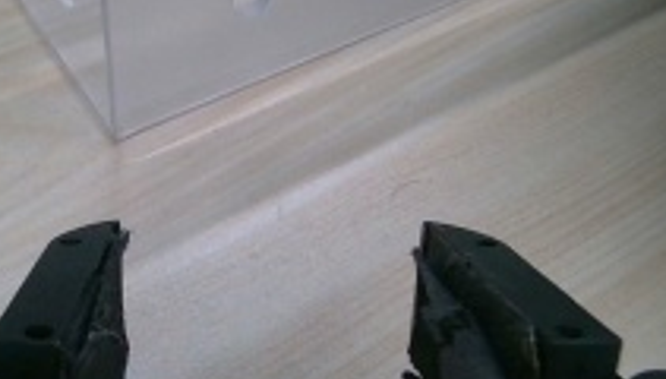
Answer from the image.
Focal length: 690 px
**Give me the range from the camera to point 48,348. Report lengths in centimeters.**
6.7 centimeters

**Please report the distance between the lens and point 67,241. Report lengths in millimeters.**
91 millimeters

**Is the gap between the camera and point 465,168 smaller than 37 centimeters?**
Yes

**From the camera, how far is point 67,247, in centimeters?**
8.9 centimeters

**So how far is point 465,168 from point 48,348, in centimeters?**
13.5 centimeters

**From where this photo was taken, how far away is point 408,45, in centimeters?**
20.7 centimeters

